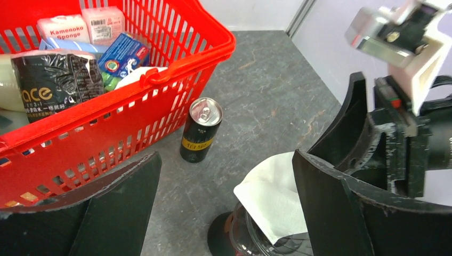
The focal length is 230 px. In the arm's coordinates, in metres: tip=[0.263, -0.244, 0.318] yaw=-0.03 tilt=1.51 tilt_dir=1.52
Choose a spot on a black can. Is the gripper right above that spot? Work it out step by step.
Black can: pixel (204, 117)
Going straight down, the gripper lands at: (173, 241)
Error right in the image ≈ 0.010 m
Error up in the image ≈ 0.153 m
Image right, in the arm's axes = (cos(yaw), sin(yaw)) = (cos(-0.03), sin(-0.03)) = (1.000, -0.030)
Image up, in the arm's axes = (-sin(yaw), cos(yaw)) = (0.030, 1.000)
Move = error right · image right + error up · image up = 0.010 · (1.000, -0.030) + 0.153 · (0.030, 1.000) = (0.015, 0.153) m
Goal = tip + move = (0.263, -0.244) + (0.015, 0.153) = (0.278, -0.091) m
Length of the move = √(0.015² + 0.153²) = 0.154 m
Lined up (within 0.02 m)? 0.154 ≥ 0.02, so no
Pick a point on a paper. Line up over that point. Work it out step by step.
Paper: pixel (266, 193)
Going straight down, the gripper lands at: (173, 241)
Error right in the image ≈ 0.060 m
Error up in the image ≈ 0.006 m
Image right, in the arm's axes = (cos(yaw), sin(yaw)) = (cos(-0.03), sin(-0.03)) = (1.000, -0.030)
Image up, in the arm's axes = (-sin(yaw), cos(yaw)) = (0.030, 1.000)
Move = error right · image right + error up · image up = 0.060 · (1.000, -0.030) + 0.006 · (0.030, 1.000) = (0.060, 0.004) m
Goal = tip + move = (0.263, -0.244) + (0.060, 0.004) = (0.323, -0.240) m
Length of the move = √(0.060² + 0.004²) = 0.060 m
Already lined up (within 0.02 m)? 0.060 ≥ 0.02, so no
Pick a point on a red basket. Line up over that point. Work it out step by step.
Red basket: pixel (83, 140)
Going straight down, the gripper lands at: (173, 241)
Error right in the image ≈ -0.131 m
Error up in the image ≈ 0.072 m
Image right, in the arm's axes = (cos(yaw), sin(yaw)) = (cos(-0.03), sin(-0.03)) = (1.000, -0.030)
Image up, in the arm's axes = (-sin(yaw), cos(yaw)) = (0.030, 1.000)
Move = error right · image right + error up · image up = -0.131 · (1.000, -0.030) + 0.072 · (0.030, 1.000) = (-0.129, 0.076) m
Goal = tip + move = (0.263, -0.244) + (-0.129, 0.076) = (0.134, -0.168) m
Length of the move = √((-0.129)² + 0.076²) = 0.150 m
Already lined up (within 0.02 m)? 0.150 ≥ 0.02, so no
